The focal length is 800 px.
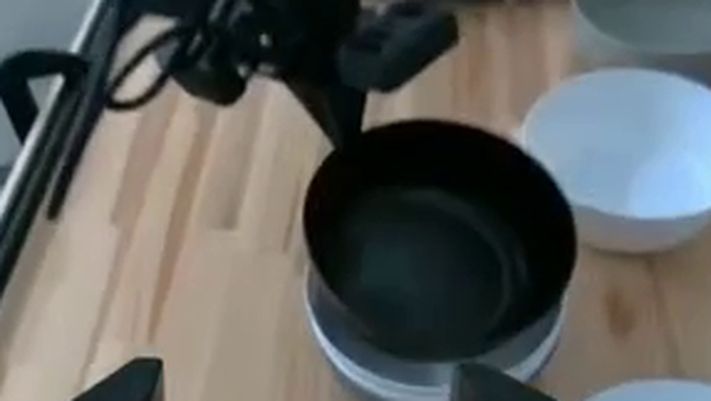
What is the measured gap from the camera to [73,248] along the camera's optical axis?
64.7 cm

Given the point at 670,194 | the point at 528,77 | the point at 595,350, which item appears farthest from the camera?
the point at 528,77

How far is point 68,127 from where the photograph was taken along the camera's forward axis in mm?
744

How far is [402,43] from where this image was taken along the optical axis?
421mm

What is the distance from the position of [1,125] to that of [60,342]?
5.652ft

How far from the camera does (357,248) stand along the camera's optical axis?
490 mm

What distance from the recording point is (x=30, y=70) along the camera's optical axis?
2.503 ft

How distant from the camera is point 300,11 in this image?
1.392 feet

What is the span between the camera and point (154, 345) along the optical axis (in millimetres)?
578

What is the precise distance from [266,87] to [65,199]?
0.219 m

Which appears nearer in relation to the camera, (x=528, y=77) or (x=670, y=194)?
(x=670, y=194)

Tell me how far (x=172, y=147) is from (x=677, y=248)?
1.393 feet

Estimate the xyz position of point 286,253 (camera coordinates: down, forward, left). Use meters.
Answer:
(0.043, 0.634, 0.057)

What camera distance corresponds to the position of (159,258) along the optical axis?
2.084ft

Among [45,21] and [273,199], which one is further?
[45,21]

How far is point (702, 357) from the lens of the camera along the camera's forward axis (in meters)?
0.559

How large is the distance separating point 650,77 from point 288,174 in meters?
0.295

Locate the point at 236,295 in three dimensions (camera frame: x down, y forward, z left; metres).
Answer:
(0.073, 0.607, 0.093)

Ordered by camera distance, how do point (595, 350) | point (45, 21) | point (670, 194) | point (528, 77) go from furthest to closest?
1. point (45, 21)
2. point (528, 77)
3. point (670, 194)
4. point (595, 350)

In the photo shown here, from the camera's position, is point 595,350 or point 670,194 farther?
point 670,194

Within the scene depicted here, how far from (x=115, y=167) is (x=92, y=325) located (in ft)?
0.577

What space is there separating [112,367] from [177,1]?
29.2 cm

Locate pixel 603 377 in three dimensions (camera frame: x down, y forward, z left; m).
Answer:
(0.118, 0.550, -0.162)
